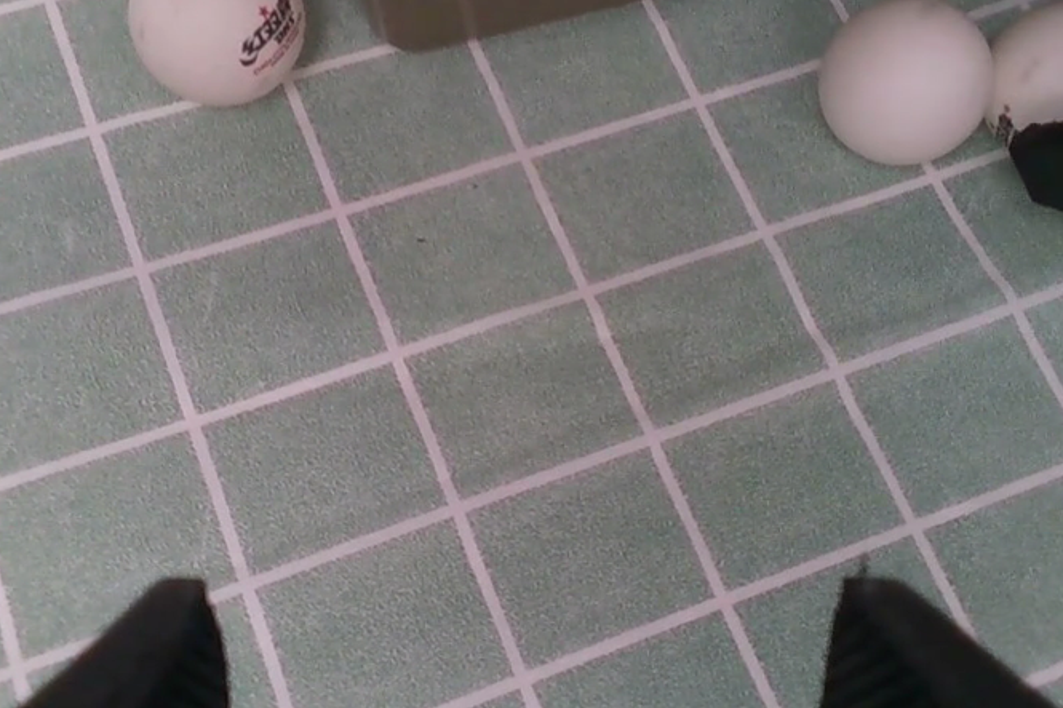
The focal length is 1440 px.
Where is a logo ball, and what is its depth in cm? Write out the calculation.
Location: (218, 15)
Opposite edges: (127, 17), (307, 17)
Size in the image = 307 - 127 = 180 px
Real size ≈ 4.1 cm
Distance from the camera = focal length · real size / size in the image = 1440 · 4.1 / 180 = 32.8 cm
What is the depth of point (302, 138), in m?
0.35
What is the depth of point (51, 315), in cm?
32.3
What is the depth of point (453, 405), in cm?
32.5
